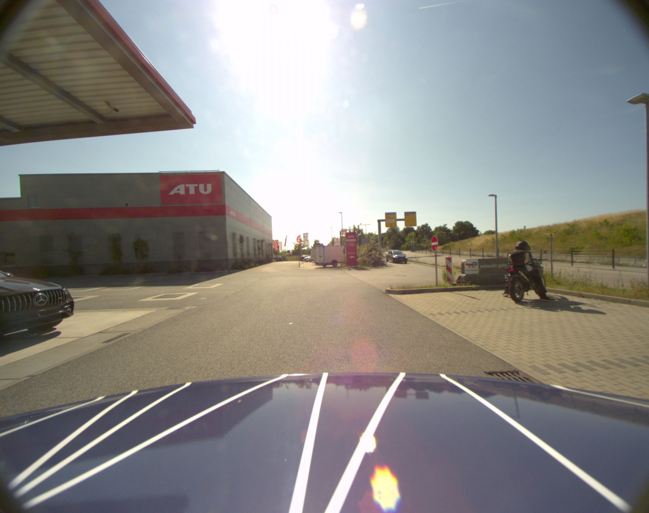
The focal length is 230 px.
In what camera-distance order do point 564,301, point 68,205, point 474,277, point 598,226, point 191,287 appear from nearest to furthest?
point 564,301 < point 474,277 < point 191,287 < point 68,205 < point 598,226

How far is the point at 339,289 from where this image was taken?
1026cm

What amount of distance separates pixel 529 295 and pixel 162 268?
25.3m

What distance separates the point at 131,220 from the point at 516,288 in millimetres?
27381

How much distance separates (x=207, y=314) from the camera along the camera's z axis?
6752 mm

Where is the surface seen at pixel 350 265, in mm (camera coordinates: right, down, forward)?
(2559, 636, 23405)

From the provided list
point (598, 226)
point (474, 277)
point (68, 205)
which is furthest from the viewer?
point (598, 226)

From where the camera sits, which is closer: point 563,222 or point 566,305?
point 566,305

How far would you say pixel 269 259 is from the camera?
39.3m

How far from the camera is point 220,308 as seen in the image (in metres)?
7.42

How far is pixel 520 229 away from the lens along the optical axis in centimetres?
4273

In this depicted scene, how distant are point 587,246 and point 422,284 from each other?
2748 cm

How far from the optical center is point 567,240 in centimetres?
2916

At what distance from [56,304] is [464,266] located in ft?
38.7

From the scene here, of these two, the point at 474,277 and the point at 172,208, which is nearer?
the point at 474,277

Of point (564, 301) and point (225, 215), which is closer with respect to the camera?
point (564, 301)

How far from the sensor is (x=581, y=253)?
24.6 m

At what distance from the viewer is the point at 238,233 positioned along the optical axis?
24.4 meters

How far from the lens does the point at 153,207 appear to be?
2075 centimetres

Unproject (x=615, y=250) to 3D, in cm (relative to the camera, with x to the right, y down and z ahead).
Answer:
(2827, -79, 2221)

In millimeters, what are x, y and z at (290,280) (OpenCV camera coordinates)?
(-2291, 1366, 14577)

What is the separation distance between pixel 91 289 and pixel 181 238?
31.1 ft

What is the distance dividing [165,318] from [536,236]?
154 ft
